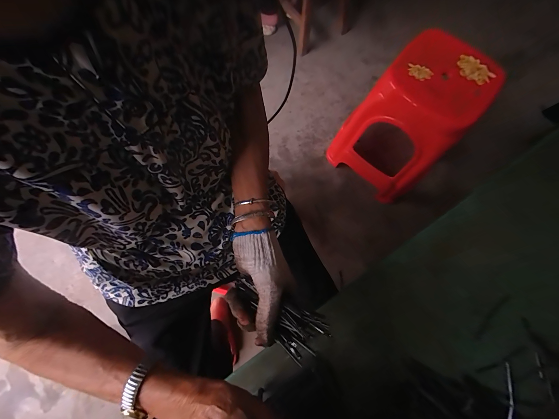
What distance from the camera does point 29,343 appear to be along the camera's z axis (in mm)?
261

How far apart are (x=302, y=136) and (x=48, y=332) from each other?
1.051 m

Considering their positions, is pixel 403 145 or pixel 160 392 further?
pixel 403 145

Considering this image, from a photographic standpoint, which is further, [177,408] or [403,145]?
[403,145]

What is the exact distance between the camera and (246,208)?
1.033 ft

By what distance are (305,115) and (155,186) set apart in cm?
103.6

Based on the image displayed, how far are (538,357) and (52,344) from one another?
0.683m

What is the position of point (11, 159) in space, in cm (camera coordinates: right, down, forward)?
(-16.4, -3.1, 14.8)

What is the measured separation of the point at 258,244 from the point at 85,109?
198 millimetres

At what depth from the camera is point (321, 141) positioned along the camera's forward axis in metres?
1.148

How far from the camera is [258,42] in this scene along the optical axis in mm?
289

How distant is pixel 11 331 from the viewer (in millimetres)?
241

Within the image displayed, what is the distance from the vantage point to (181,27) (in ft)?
0.648

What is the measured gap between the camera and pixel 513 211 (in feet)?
2.567

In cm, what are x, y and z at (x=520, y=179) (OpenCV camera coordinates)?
(75.6, -9.6, 75.8)

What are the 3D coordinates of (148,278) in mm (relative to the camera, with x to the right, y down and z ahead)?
(-214, 113, 395)

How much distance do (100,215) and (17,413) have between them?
4.031ft

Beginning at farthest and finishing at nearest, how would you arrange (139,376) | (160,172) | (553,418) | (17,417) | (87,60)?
(17,417)
(553,418)
(139,376)
(160,172)
(87,60)

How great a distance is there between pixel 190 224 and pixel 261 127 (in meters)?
0.176

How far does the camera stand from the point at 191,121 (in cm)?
23.9

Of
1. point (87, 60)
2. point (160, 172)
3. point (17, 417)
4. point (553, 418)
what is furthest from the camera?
point (17, 417)

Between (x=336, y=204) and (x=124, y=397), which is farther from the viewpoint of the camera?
(x=336, y=204)

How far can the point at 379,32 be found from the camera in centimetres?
124.3
